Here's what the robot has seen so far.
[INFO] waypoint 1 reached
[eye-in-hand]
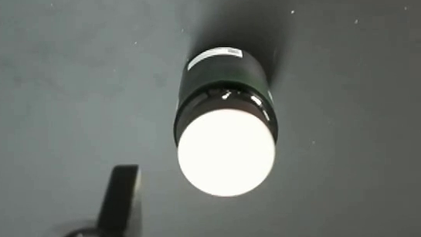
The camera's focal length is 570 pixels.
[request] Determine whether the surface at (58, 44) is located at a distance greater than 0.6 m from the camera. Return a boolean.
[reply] False
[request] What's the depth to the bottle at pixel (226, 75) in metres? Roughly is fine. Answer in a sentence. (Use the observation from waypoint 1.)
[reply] From where the picture was taken, the bottle at pixel (226, 75) is about 0.34 m away.
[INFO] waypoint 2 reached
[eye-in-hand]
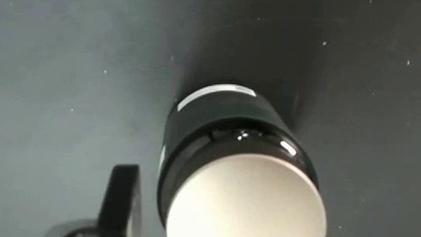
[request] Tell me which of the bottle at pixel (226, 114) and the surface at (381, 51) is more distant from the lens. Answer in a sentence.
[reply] Of the bottle at pixel (226, 114) and the surface at (381, 51), the camera is farther from the surface at (381, 51).
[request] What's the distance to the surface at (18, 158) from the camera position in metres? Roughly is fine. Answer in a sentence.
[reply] The camera is separated from the surface at (18, 158) by 0.30 m.
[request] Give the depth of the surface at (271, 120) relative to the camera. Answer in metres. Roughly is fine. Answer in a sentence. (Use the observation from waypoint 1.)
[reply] The camera sees the surface at (271, 120) at a depth of 0.32 m.
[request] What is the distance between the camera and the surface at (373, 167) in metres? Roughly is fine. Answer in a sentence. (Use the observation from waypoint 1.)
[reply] The surface at (373, 167) is at a depth of 0.45 m.
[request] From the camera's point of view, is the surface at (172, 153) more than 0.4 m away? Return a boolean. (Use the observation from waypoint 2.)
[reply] False
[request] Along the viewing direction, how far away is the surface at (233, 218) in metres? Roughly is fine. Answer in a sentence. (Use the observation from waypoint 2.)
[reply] In camera coordinates, the surface at (233, 218) has a depth of 0.18 m.
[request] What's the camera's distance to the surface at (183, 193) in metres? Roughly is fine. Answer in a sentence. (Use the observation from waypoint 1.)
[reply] Relative to the camera, the surface at (183, 193) sits at a depth of 0.46 m.
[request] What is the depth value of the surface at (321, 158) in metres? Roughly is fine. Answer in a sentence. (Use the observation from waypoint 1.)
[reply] From where the picture was taken, the surface at (321, 158) is about 0.45 m away.
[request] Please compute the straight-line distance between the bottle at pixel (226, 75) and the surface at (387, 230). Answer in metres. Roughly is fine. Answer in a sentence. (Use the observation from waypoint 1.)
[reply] Between the bottle at pixel (226, 75) and the surface at (387, 230), the distance is 0.23 m.
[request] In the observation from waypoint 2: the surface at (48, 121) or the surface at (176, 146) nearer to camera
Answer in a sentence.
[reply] In the comparison between the surface at (48, 121) and the surface at (176, 146), the closer to the camera is the surface at (176, 146).
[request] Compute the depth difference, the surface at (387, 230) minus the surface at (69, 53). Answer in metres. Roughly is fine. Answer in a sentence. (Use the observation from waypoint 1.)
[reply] The distance from the camera to the surface at (387, 230) exceeds that to the surface at (69, 53) by 0.06 m.
